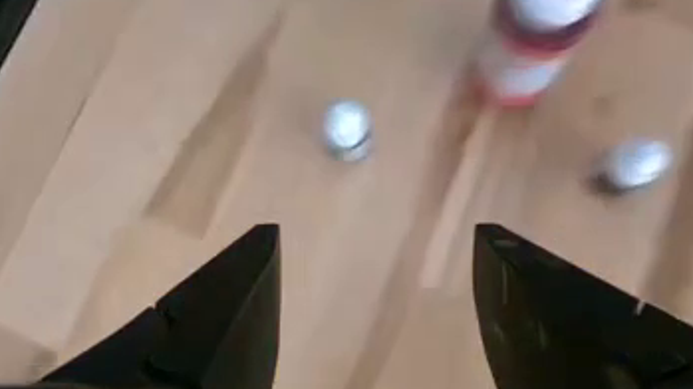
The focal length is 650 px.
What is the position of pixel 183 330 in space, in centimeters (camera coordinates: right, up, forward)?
(-1.7, -1.4, 6.9)

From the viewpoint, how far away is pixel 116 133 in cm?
29.7

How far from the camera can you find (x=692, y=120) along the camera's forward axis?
0.282 metres

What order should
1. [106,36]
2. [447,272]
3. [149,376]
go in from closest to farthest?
[149,376], [447,272], [106,36]

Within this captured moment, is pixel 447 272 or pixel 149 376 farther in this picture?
pixel 447 272

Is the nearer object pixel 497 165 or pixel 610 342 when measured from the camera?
pixel 610 342

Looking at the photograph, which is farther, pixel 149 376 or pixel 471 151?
pixel 471 151

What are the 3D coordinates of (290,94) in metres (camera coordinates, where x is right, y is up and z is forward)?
(-0.026, 0.047, 0.295)

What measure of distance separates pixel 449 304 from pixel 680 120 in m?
0.129

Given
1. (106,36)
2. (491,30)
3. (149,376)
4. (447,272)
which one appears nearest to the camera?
(149,376)

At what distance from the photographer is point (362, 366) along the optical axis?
0.896 ft

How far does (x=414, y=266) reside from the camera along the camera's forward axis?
27.9 centimetres

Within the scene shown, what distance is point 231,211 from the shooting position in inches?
11.31

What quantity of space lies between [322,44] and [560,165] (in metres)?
0.120

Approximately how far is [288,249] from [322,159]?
0.042 metres

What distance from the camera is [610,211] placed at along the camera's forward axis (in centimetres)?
27.8

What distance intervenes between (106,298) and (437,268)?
0.146 metres

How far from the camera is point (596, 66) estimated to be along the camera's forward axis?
11.38 inches

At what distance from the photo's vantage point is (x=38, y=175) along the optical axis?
29.6 centimetres

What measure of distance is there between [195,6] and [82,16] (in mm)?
58

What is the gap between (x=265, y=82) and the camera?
0.297 metres

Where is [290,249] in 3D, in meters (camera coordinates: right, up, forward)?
(-0.025, -0.023, 0.283)

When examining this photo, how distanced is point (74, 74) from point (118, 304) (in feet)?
0.371
